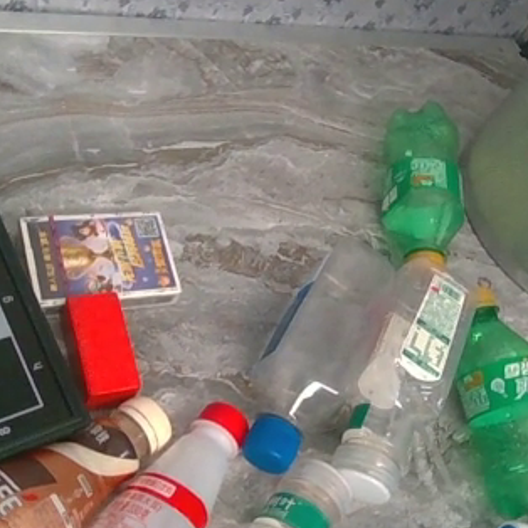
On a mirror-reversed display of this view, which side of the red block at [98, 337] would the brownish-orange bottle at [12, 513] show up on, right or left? right
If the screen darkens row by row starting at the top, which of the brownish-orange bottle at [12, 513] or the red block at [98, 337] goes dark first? the red block
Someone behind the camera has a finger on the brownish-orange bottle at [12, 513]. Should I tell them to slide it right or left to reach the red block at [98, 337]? right
